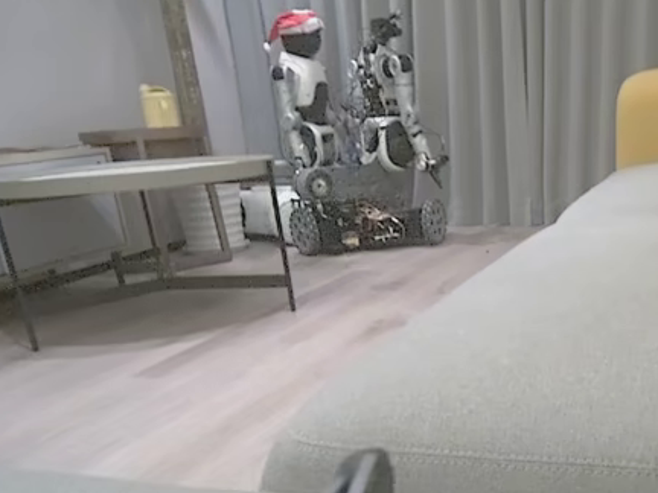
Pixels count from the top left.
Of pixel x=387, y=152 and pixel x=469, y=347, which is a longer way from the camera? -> Pixel x=387, y=152
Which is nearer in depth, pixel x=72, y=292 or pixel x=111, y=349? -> Pixel x=111, y=349
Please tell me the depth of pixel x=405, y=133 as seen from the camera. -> About 3.49 m
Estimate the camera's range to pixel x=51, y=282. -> About 3.14 m
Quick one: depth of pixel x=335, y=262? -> About 3.18 m
